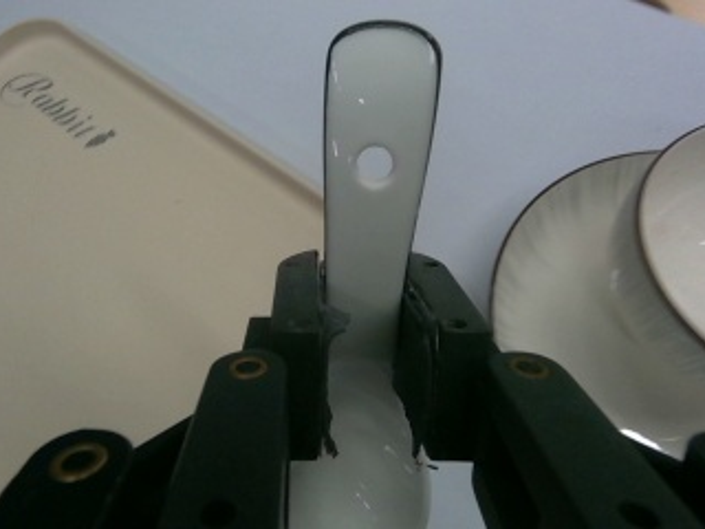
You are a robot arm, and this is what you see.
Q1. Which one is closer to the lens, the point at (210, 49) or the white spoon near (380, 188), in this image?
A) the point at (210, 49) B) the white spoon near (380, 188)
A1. B

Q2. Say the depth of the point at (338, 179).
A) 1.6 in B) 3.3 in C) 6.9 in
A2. B

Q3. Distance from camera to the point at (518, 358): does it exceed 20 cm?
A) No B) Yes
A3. A

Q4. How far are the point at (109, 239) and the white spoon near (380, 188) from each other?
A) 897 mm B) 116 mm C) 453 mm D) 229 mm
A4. D

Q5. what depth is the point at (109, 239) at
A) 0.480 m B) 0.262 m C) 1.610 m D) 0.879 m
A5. B

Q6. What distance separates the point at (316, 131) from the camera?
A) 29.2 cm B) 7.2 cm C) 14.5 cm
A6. A

